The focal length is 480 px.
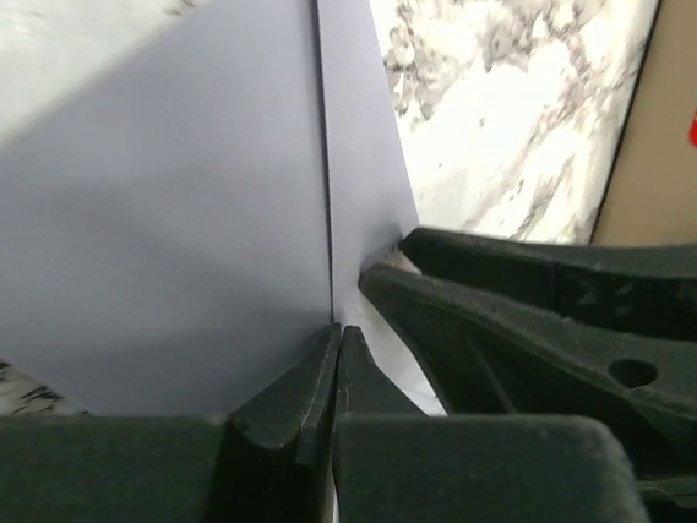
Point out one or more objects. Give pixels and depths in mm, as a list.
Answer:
- envelope (153, 196): 93 mm

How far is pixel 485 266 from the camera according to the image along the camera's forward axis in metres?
0.155

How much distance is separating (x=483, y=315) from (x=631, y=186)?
0.396 metres

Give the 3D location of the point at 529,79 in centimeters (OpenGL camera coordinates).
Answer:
(8.6, 8.6, -22.6)

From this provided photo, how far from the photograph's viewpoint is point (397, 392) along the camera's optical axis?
3.60 inches

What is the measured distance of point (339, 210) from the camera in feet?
0.450

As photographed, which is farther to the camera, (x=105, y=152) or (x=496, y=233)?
(x=496, y=233)

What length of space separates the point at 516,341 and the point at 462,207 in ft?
0.323

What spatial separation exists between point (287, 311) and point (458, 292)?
49mm

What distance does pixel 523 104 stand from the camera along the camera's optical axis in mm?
230

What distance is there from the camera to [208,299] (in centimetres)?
11.0

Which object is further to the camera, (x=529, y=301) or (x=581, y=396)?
(x=529, y=301)

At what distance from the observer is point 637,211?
43.9cm

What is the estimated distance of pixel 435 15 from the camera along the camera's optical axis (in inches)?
5.90

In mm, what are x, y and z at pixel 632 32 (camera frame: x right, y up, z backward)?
(217, 175, -361)

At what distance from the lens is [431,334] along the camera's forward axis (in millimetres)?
144
